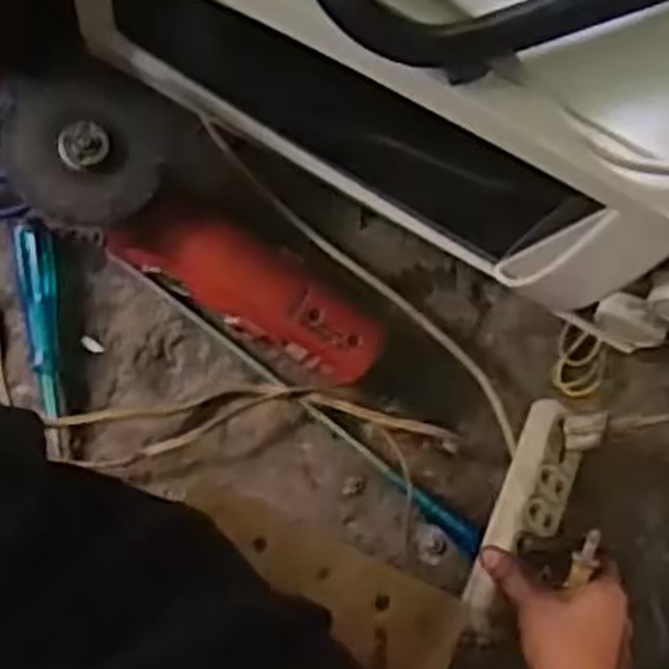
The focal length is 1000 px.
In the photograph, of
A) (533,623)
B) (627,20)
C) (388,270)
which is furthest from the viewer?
(388,270)

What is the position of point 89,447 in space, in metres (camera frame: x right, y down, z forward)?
(-0.174, 0.080, 0.701)

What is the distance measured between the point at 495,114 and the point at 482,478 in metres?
0.32

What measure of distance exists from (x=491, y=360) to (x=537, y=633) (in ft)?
0.74

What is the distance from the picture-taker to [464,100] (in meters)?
0.50

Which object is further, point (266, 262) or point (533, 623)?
point (266, 262)

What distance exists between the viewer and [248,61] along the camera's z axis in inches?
29.68

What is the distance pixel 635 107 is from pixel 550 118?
4.7 centimetres

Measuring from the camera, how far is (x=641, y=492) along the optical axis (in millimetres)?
761

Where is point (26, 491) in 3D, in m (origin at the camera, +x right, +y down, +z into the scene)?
(-0.112, 0.057, 0.355)

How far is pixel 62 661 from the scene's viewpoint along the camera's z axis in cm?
34.4

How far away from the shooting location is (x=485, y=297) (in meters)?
0.77

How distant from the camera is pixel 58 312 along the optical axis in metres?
0.70

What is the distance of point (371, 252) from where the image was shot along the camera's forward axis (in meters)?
0.75

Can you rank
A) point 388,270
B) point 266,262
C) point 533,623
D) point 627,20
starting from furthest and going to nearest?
point 388,270 > point 266,262 > point 533,623 > point 627,20

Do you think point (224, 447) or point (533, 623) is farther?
point (224, 447)

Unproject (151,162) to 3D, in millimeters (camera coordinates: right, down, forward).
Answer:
(-119, -111, 648)

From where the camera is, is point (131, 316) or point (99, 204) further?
point (131, 316)

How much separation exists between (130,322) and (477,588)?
305 millimetres

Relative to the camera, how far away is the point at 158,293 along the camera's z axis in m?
0.71

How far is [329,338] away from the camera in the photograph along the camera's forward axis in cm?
68.2

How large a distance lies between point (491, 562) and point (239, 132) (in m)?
0.35

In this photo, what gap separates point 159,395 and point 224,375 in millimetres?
49
